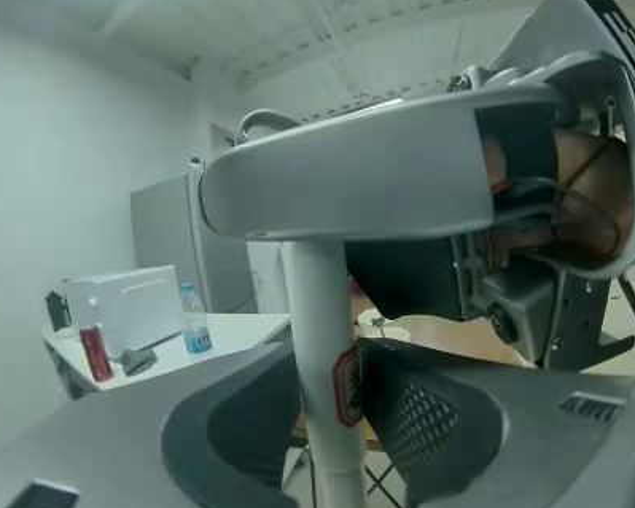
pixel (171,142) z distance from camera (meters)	1.69
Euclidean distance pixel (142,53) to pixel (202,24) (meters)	0.58
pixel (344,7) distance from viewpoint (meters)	1.46
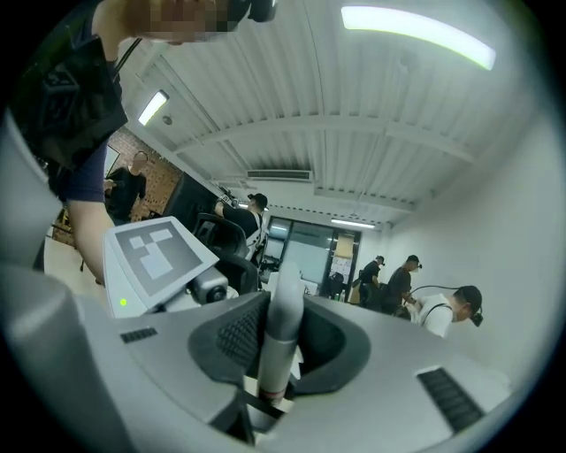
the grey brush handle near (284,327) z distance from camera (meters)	0.07
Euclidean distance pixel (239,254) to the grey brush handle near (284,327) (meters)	0.58
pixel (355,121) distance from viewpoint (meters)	1.23
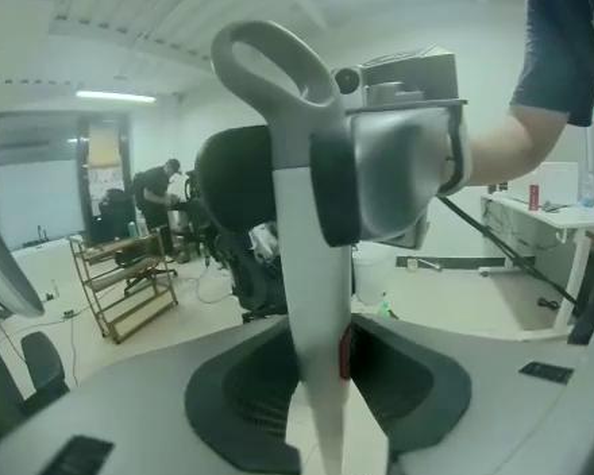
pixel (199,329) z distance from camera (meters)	1.47
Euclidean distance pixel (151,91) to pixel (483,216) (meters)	5.19
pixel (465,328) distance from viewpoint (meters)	1.04
